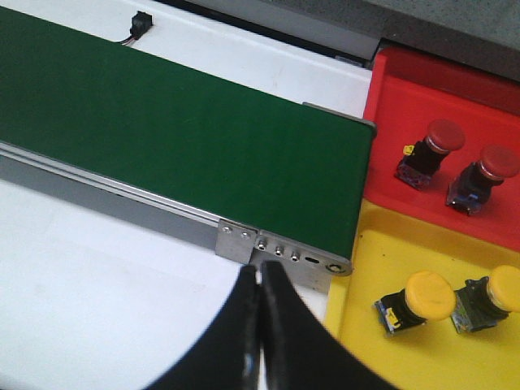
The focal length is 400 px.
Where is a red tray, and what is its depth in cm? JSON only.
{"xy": [418, 88], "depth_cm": 53.5}
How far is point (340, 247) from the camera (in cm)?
32.0
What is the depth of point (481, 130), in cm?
50.8
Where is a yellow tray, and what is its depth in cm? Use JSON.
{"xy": [428, 357], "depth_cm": 34.8}
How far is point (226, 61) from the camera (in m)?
0.523
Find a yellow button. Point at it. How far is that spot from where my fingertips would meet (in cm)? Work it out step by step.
Where the fingertips would meet: at (267, 295), depth ≈ 11.7 cm
Yellow button: at (428, 294), depth ≈ 29.7 cm
Forward = object depth − fingertip depth = 29.7 − 11.7 = 18.0 cm
Right of the fingertips ≈ 12.3 cm
Down from the fingertips ≈ 4.8 cm
Distance = √(forward² + right² + down²) = √(18.0² + 12.3² + 4.8²) = 22.3 cm
